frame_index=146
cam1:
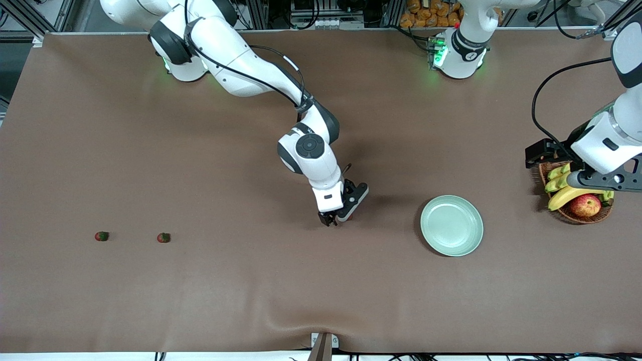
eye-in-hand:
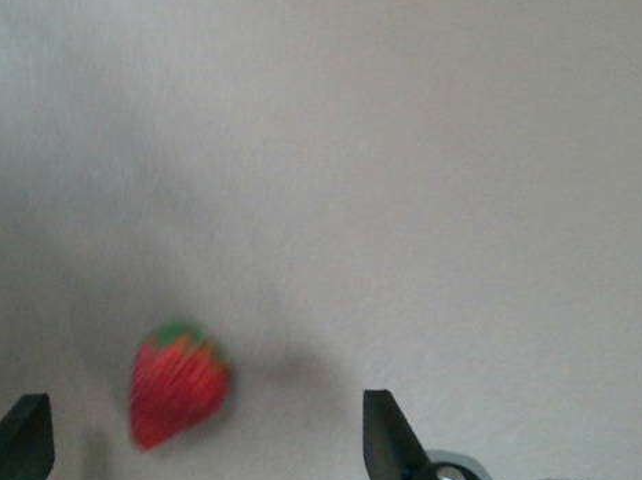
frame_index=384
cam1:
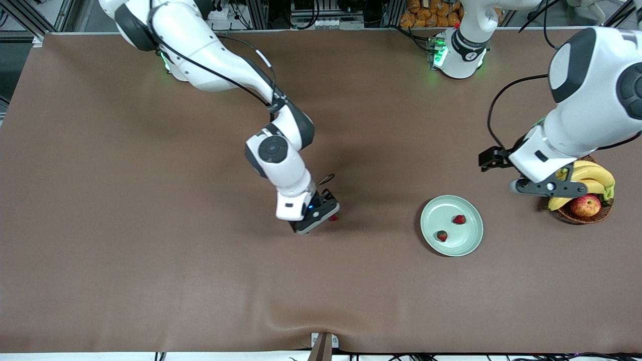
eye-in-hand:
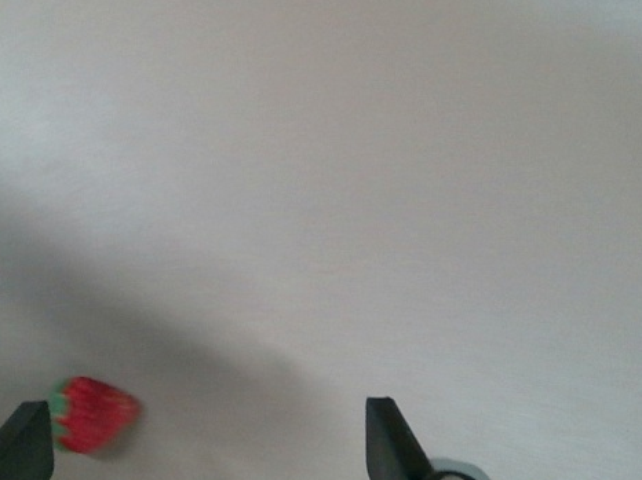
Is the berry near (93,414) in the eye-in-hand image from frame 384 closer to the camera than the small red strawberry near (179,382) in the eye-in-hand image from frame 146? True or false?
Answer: false
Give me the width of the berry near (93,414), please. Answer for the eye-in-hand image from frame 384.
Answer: about 0.036m
